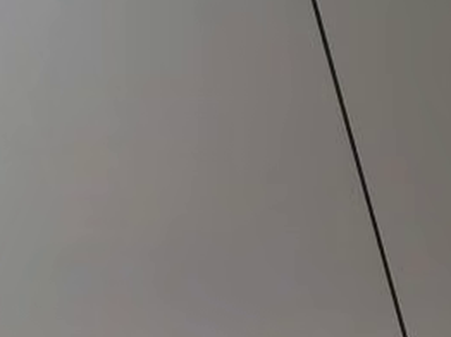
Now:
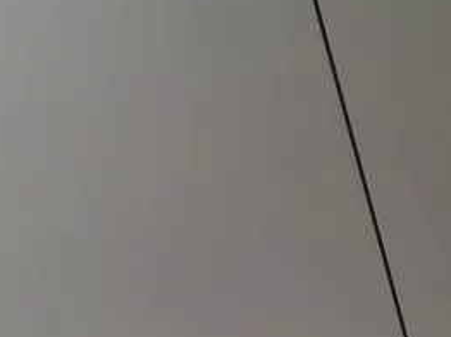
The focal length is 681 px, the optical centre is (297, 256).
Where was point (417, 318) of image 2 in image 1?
[417, 319]
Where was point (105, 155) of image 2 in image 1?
[105, 157]
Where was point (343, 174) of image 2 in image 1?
[343, 175]
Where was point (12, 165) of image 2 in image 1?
[12, 167]
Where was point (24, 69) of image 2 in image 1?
[24, 71]
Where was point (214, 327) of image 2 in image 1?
[214, 328]
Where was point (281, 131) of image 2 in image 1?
[281, 132]
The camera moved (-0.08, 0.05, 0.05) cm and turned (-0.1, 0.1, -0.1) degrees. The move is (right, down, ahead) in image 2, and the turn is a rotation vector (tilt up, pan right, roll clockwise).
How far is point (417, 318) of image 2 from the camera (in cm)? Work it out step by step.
Match in image 1: (417, 319)
Lens distortion: small
With the camera's turn undone = (417, 319) rotated by (0.1, -0.1, 0.1) degrees = (416, 318)
Shift in x = 416 − 417 = -1 px, too small to triangulate
Depth ≈ 59.3 cm
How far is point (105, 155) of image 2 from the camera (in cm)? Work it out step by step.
Match in image 1: (105, 157)
Lens distortion: small
With the camera's turn undone = (105, 157) rotated by (0.1, -0.1, 0.1) degrees = (104, 155)
Shift in x = 104 − 105 = -1 px, too small to triangulate
Depth ≈ 45.3 cm
